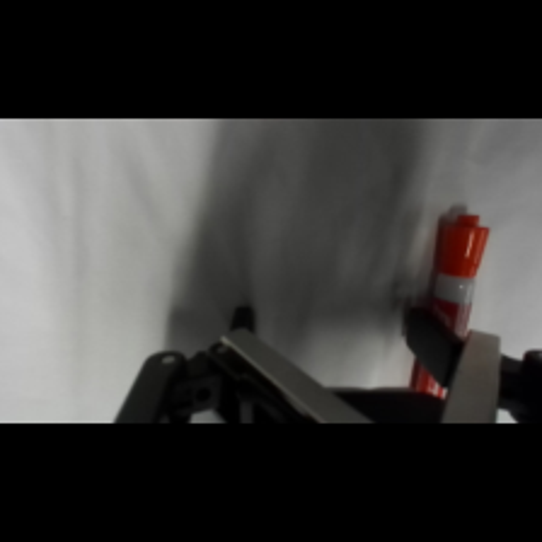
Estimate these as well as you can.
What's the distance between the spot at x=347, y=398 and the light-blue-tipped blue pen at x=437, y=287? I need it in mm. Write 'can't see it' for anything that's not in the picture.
can't see it
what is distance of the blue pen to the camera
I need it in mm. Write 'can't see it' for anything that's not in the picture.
can't see it
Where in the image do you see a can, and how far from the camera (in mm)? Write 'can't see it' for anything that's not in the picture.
can't see it
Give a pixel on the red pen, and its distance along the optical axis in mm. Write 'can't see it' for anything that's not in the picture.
x=458, y=269, 138 mm
